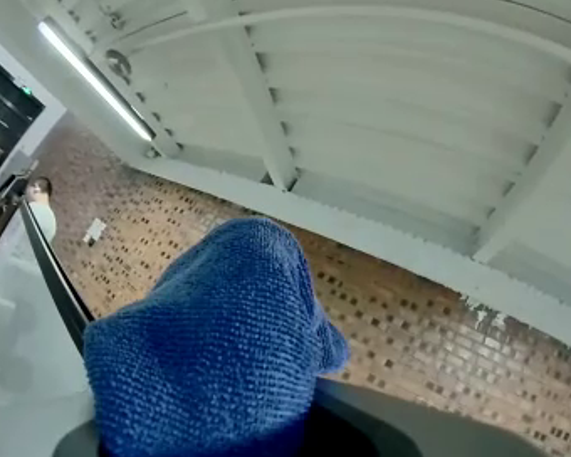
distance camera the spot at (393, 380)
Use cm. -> 121.1 cm.
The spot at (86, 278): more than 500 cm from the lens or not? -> No.
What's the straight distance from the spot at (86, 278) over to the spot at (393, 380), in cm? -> 278.7 cm.
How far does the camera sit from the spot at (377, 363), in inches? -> 50.2 in.
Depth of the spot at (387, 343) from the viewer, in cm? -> 132.1 cm.
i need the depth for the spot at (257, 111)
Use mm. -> 1409 mm.
